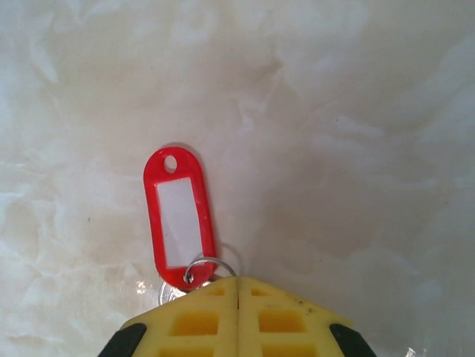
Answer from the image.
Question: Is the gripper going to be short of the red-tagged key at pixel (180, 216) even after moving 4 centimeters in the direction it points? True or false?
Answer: false

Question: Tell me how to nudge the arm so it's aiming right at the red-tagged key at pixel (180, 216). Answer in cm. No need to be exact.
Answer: left: 2 centimeters; up: 2 centimeters

